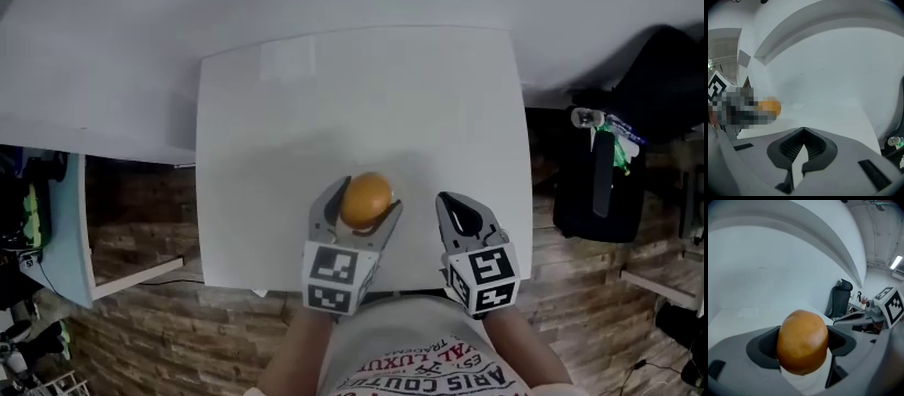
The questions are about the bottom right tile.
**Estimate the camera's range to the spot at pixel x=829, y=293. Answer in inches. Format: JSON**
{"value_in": 31.5}

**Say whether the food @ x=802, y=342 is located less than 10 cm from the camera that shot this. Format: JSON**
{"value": true}

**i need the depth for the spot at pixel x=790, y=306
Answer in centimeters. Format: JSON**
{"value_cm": 48.8}

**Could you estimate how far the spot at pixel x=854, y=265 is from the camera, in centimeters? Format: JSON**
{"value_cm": 76.7}

